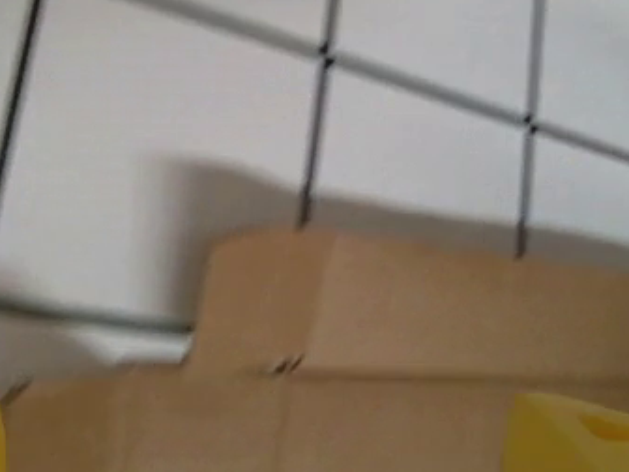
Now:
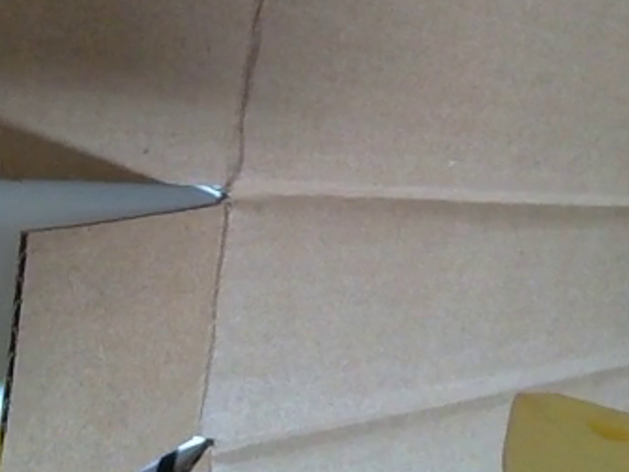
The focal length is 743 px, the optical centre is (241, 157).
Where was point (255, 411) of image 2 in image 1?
out of view
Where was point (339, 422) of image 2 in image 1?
out of view
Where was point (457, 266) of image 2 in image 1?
out of view
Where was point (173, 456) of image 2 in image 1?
out of view
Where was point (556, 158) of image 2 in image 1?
out of view
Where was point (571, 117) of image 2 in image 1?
out of view
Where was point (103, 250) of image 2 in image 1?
out of view
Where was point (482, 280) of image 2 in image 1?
out of view
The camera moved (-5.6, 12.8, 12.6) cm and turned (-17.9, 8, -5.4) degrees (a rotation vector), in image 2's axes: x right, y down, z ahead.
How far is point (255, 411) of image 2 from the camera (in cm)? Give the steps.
In image 1: out of view, so can't triangulate
Depth: about 14.6 cm
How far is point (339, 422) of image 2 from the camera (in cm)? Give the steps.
In image 1: out of view, so can't triangulate
Depth: about 16.1 cm
